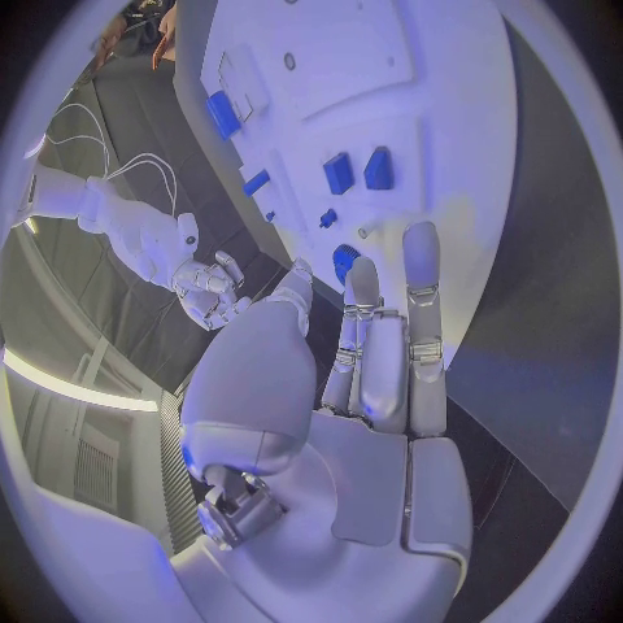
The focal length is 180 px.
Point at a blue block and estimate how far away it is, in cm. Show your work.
Position in the image: (338, 171)
Edges: (335, 158), (343, 192)
Size in the image = √((343 - 335)² + (192 - 158)²) = 35 px
Real size ≈ 2.2 cm
Distance = focal length · real size / size in the image = 180 · 2.2 / 35 = 11.3 cm
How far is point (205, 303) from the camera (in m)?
0.271
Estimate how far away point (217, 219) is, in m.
0.985
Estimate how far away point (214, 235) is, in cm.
101.5
